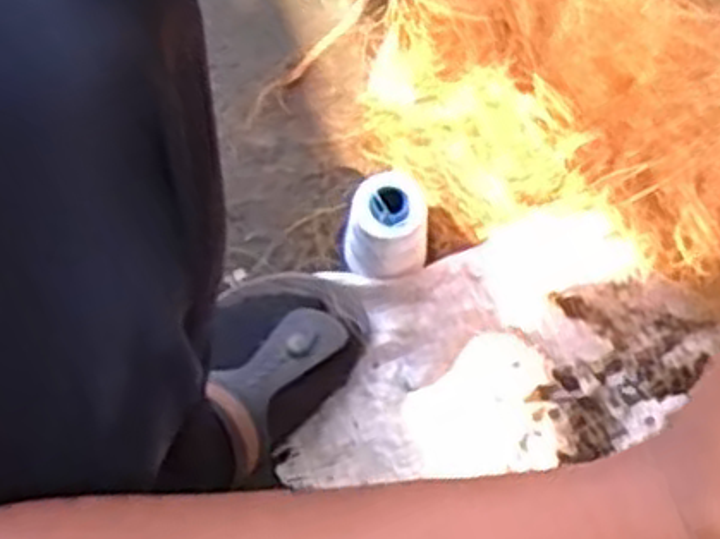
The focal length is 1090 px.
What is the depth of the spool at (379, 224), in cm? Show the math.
Opposite edges: (385, 171), (385, 279)
True size: about 7.5 cm
Apparent size = 279 - 171 = 108 px
Depth = focal length * true size / apparent size = 1090 * 7.5 / 108 = 75.7 cm
